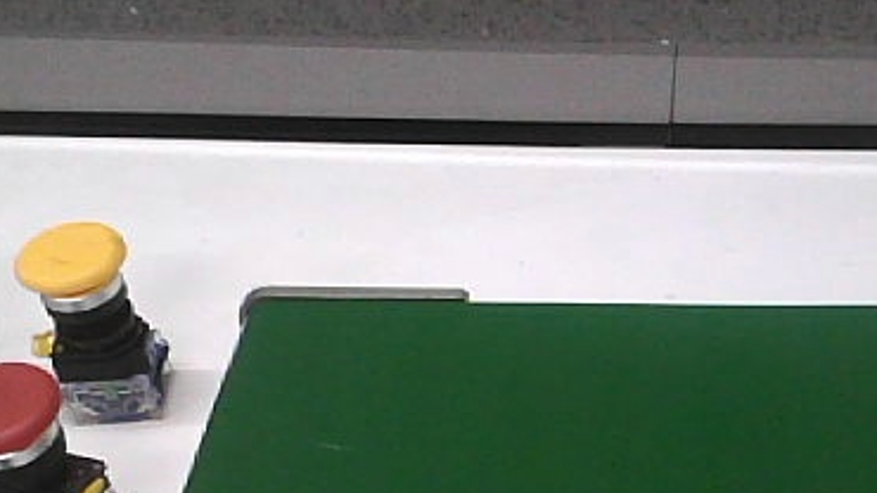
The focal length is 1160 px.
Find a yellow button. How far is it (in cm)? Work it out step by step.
Location: (67, 261)
Opposite edges: (17, 260), (122, 260)
Size in pixels = 122 − 17 = 105 px
Physical size ≈ 3.6 cm
Distance from the camera = focal length × physical size / size in pixels = 1160 × 3.6 / 105 = 39.8 cm
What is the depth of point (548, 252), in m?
0.53
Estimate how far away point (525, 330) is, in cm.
39.2
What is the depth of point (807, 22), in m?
0.53
